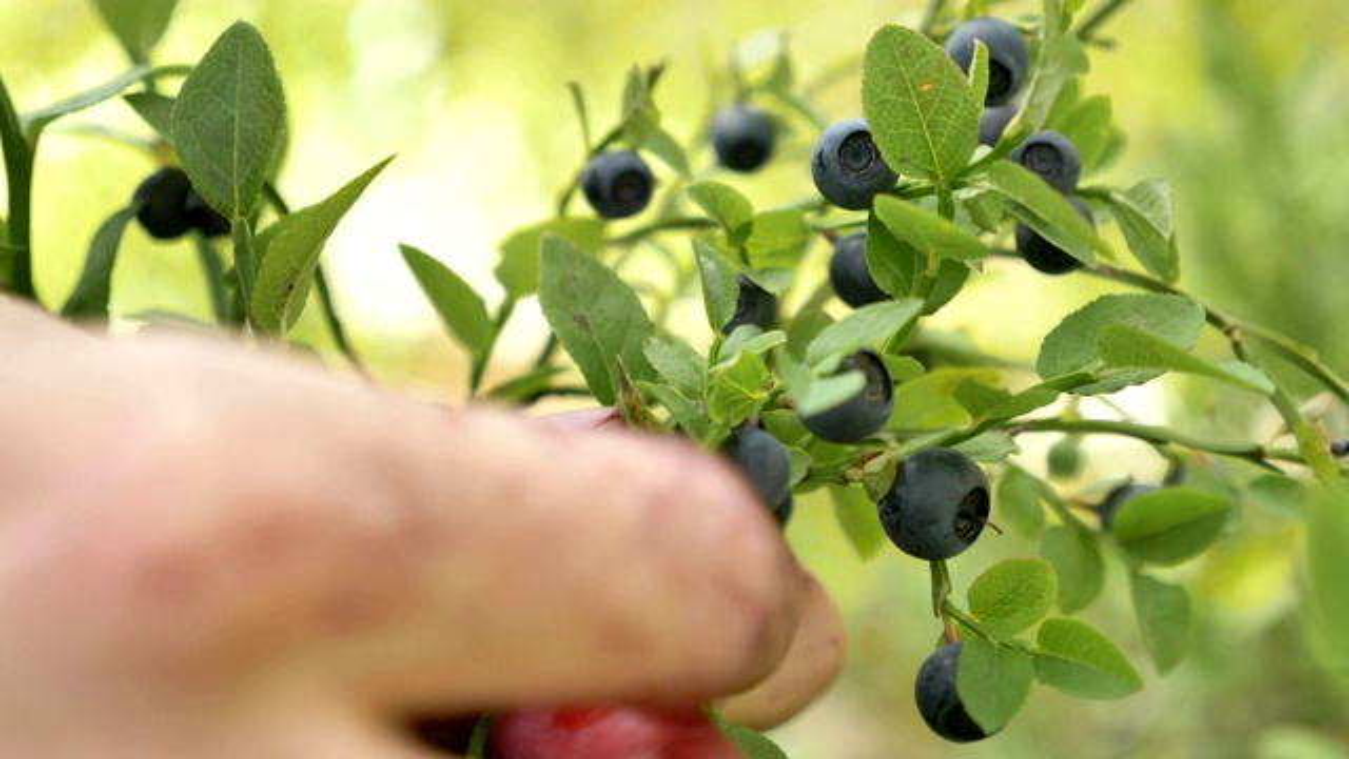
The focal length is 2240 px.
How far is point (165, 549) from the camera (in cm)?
13.6
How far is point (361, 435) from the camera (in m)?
0.14
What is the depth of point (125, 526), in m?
0.14
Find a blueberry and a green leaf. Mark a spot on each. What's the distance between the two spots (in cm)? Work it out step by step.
Blueberry: at (936, 504), depth ≈ 18.3 cm
Green leaf: at (230, 121), depth ≈ 18.4 cm
Gap across the image ≈ 6.6 cm
Depth gap = 18.4 - 18.3 = 0.1 cm
Straight-line distance = √(gap across the image² + depth gap²) = √(6.6² + 0.1²) = 6.6 cm
